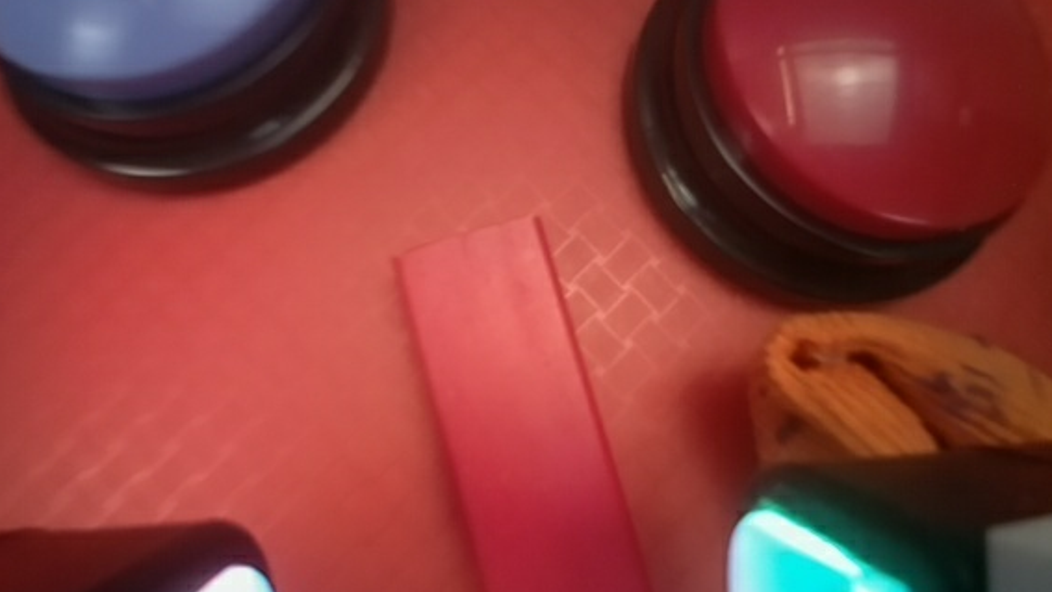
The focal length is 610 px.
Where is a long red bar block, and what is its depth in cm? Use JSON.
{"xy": [531, 474], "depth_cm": 11.1}
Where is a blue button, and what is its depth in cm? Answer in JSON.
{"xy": [156, 0], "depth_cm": 10.0}
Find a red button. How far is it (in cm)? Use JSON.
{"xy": [859, 75], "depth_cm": 10.4}
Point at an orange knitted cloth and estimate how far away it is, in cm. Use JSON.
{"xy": [915, 388], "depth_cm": 8.9}
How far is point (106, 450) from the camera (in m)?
0.120
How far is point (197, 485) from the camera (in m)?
0.120
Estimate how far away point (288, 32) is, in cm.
11.0
